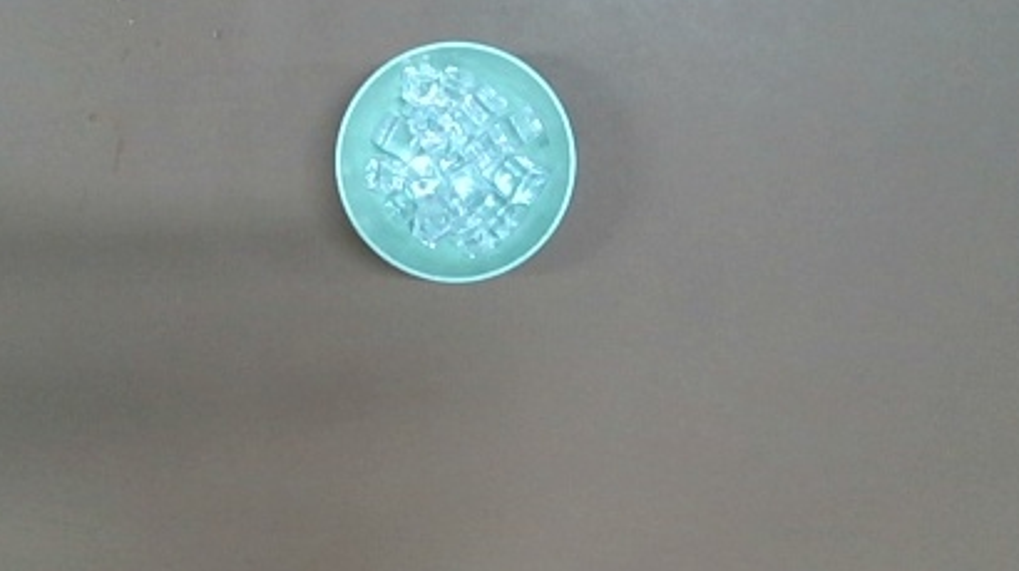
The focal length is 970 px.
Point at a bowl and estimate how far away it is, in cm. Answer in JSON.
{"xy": [456, 145], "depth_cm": 55.9}
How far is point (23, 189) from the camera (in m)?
0.59
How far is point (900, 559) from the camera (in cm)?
64.3
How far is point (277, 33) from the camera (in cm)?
57.1
